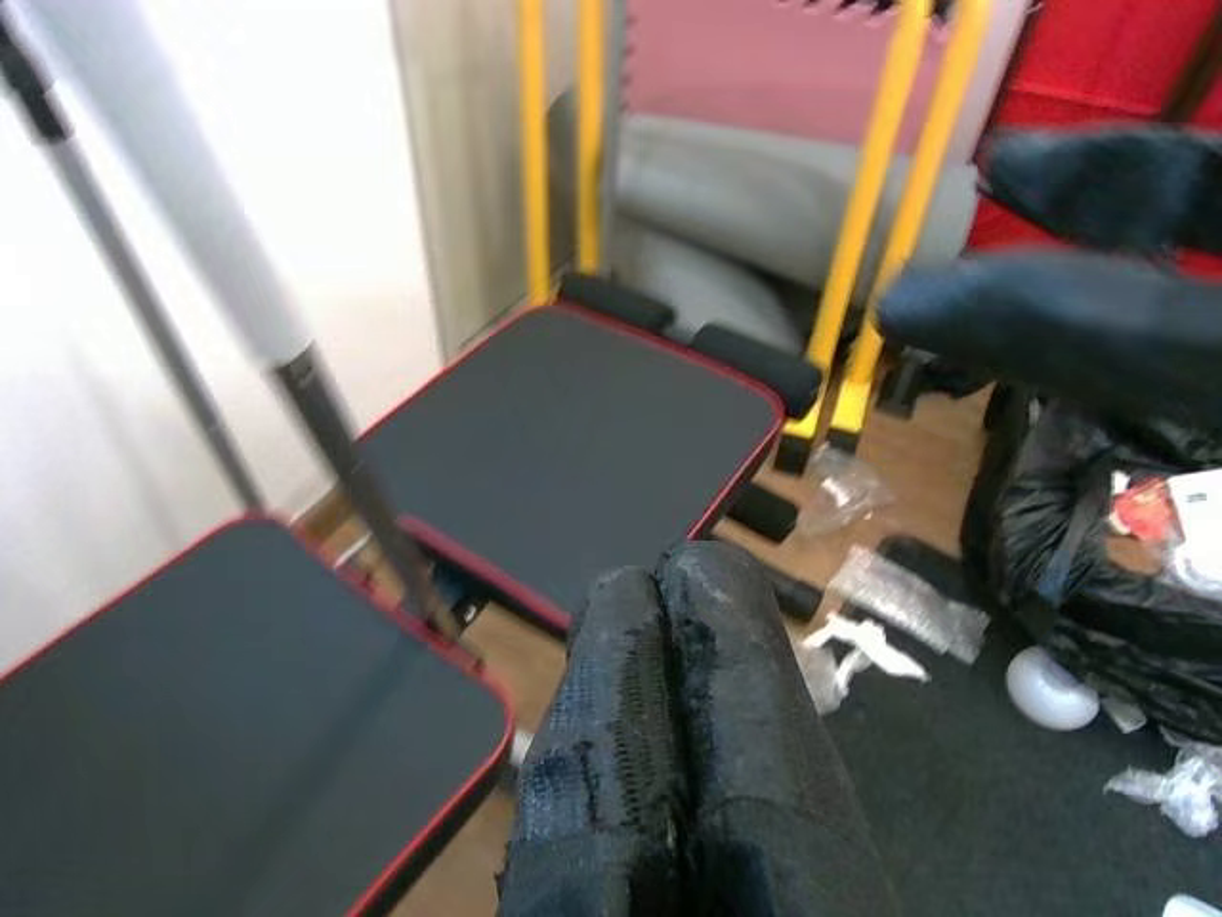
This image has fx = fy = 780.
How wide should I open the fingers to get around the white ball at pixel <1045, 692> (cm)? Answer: ~7.5 cm.
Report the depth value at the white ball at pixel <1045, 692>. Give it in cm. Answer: ~95.4 cm.
